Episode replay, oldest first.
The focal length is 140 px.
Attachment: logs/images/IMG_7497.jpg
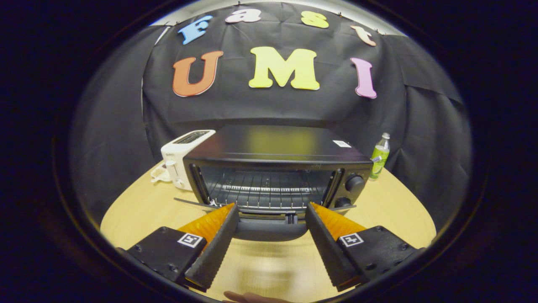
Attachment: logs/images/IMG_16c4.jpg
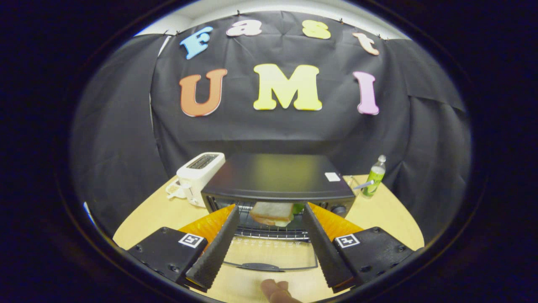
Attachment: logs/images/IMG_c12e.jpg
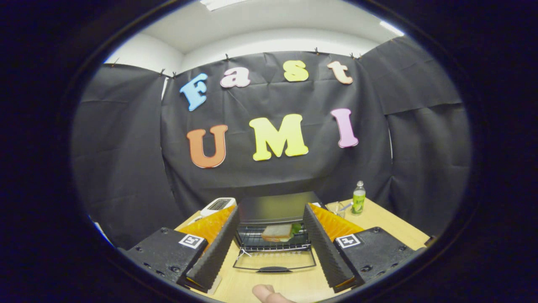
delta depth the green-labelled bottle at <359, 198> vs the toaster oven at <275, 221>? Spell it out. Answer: Thirteen centimetres
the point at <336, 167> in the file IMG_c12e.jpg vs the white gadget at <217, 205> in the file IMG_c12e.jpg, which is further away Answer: The point at <336, 167> in the file IMG_c12e.jpg
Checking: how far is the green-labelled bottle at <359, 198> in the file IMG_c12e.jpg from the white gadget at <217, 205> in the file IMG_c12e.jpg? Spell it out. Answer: Sixty centimetres
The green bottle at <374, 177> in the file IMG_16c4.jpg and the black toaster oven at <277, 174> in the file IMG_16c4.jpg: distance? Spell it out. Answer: Thirty-five centimetres
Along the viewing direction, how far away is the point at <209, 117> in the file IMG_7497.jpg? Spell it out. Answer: Fifty-six centimetres
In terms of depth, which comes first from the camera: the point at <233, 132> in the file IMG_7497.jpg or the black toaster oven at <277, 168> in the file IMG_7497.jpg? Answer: The black toaster oven at <277, 168> in the file IMG_7497.jpg
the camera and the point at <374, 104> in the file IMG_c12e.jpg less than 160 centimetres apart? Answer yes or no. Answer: Yes
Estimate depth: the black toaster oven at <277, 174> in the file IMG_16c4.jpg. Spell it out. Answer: Thirty centimetres
